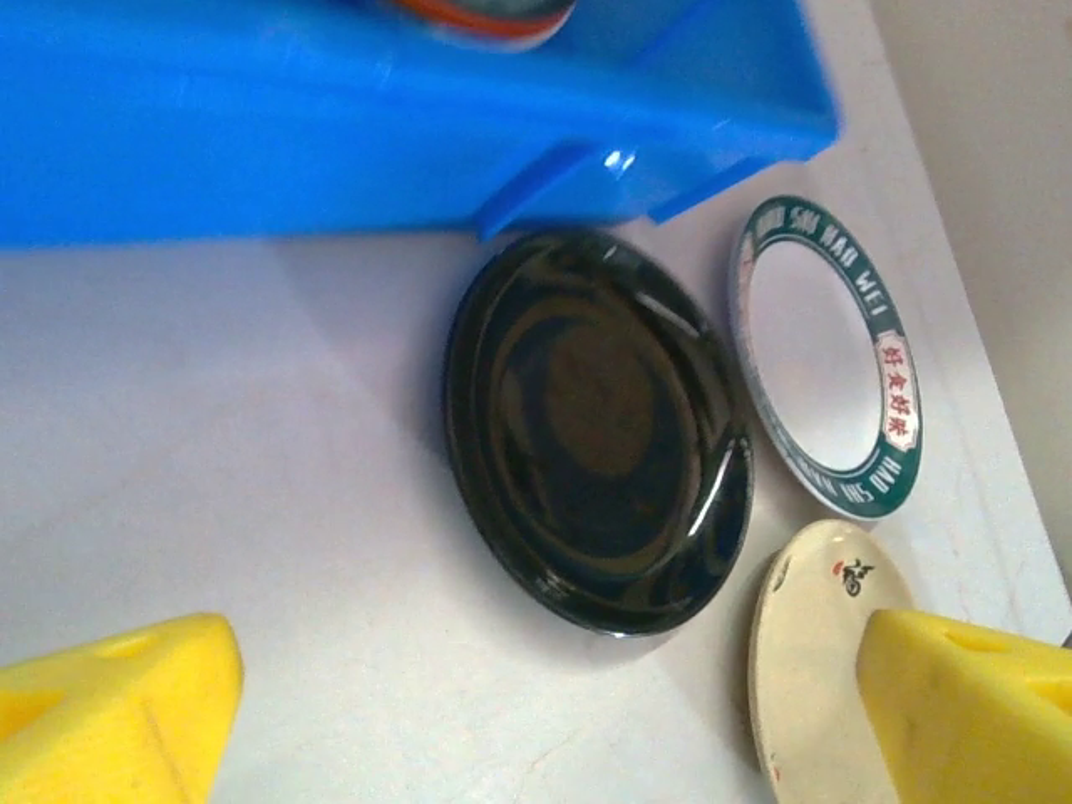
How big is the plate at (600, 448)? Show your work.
Real size ≈ 14.5 cm
Edges: (540, 233), (649, 632)
Apparent size = √((649 − 540)² + (632 − 233)²) = 414 px
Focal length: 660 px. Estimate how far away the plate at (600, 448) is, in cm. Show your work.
Distance = focal length × real size ÷ apparent size = 660 × 14.5 ÷ 414 = 23.1 cm
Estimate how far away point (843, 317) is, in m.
0.392
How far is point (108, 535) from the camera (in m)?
0.153
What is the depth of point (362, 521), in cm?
19.1
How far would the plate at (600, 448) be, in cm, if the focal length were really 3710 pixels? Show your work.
Distance = focal length × real size ÷ apparent size = 3710 × 14.5 ÷ 414 = 129.9 cm
